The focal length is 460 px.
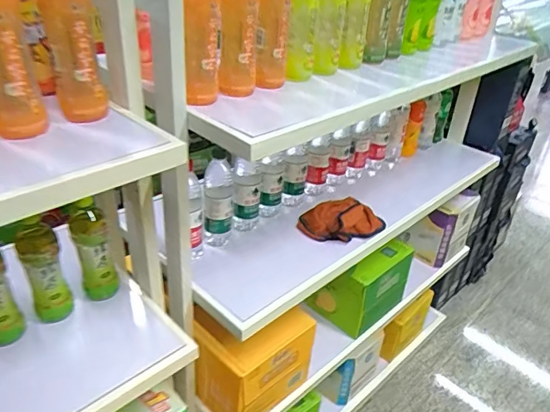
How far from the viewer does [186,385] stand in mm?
1061

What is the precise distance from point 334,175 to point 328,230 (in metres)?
0.245

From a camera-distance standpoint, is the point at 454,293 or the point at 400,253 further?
the point at 454,293

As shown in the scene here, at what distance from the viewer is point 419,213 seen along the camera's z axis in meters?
1.249

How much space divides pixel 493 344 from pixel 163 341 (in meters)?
1.614

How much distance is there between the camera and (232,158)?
0.995 m

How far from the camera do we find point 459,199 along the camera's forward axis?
153.6cm

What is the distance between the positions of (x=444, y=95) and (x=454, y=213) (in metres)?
0.390

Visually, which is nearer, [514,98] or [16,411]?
[16,411]

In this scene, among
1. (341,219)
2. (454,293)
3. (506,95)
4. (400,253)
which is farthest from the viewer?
(454,293)

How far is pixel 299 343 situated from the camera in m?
1.100

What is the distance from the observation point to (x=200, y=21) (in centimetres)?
73.0

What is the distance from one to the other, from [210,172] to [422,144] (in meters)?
0.903

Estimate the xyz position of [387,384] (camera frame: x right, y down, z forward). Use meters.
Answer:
(0.422, 0.668, 1.743)

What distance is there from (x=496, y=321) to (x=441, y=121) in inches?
40.79

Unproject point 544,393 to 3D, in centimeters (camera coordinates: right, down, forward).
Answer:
(103.5, 72.0, 178.6)

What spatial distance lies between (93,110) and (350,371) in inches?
45.67

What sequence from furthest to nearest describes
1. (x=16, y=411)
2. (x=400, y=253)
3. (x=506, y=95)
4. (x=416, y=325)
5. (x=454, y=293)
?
1. (x=454, y=293)
2. (x=416, y=325)
3. (x=506, y=95)
4. (x=400, y=253)
5. (x=16, y=411)

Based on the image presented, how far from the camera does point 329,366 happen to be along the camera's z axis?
127.4 cm

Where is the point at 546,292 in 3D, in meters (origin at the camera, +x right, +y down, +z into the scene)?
(1.323, 0.423, 2.267)

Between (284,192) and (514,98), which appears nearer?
(284,192)

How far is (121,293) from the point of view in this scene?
92.0cm

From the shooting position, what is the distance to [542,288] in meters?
2.288
